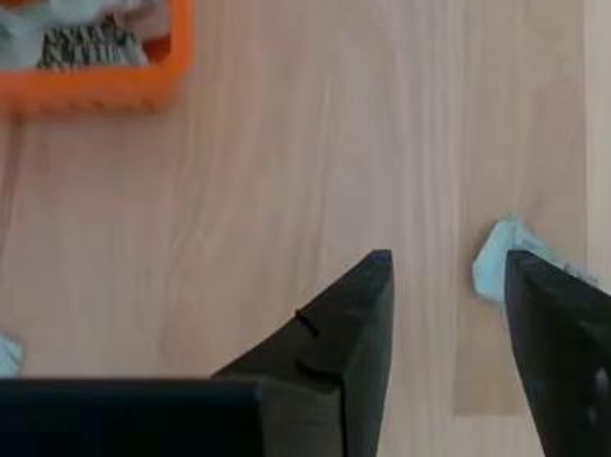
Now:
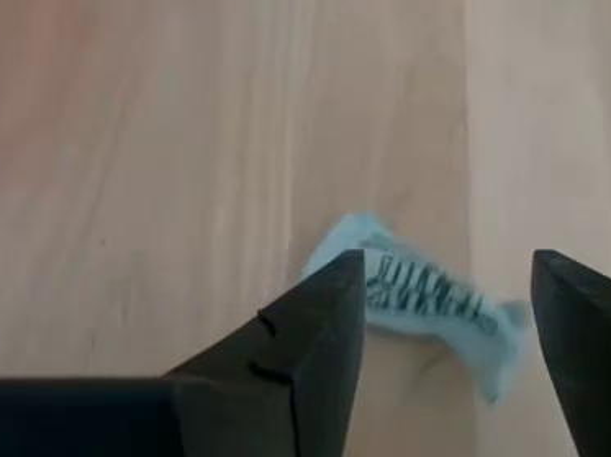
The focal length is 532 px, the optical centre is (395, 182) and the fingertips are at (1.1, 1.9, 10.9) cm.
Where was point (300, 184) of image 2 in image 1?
[464, 194]
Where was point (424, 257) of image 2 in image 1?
[554, 250]
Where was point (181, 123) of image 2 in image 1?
[371, 145]
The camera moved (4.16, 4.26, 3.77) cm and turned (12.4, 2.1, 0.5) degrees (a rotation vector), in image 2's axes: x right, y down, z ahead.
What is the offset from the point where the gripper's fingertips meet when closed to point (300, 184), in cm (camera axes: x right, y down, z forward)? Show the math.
Match in image 1: (464, 194)
Lens distortion: small
Without the rotation = (464, 194) rotated by (-12.4, -2.1, -0.5) degrees = (446, 311)
Parallax in x = 446 - 300 = 146 px
Pixels from centre = 446 - 395 = 51 px
Depth = (focal length * move right - pixels from centre * move ahead) / parallax = (532 * 4.16 - 51 * 3.77) / 146 = (2213.12 - 192.27) / 146 = 2020.85 / 146 = 13.8 cm
Right of the camera = (x - centre x) * depth / focal length = (300 - 395) * 13.8 / 532 = -2.5 cm
Down from the camera = (y - centre y) * depth / focal length = (184 - 182) * 13.8 / 532 = 0.1 cm
From the fingertips = (right, down, depth) - fingertips = (-2.5, 0.1, 13.8) - (1.1, 1.9, 10.9) = (-3.6, -1.8, 2.9) cm
Is that point where the fingertips would close? no
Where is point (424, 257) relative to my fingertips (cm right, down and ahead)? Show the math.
Match in image 1: (554, 250)
Lens distortion: small
Without the rotation = (554, 250) rotated by (-12.4, -2.1, -0.5) degrees = (542, 370)
Parallax in x = 542 - 424 = 118 px
Pixels from centre = 542 - 395 = 147 px
Depth = (focal length * move right - pixels from centre * move ahead) / parallax = (532 * 4.16 - 147 * 3.77) / 118 = (2213.12 - 554.19) / 118 = 1658.93 / 118 = 14.1 cm
Right of the camera = (x - centre x) * depth / focal length = (424 - 395) * 14.1 / 532 = 0.8 cm
Down from the camera = (y - centre y) * depth / focal length = (257 - 182) * 14.1 / 532 = 2.0 cm
From the fingertips = (right, down, depth) - fingertips = (0.8, 2.0, 14.1) - (1.1, 1.9, 10.9) = (-0.3, 0.1, 3.2) cm
Is that point where the fingertips would close? no
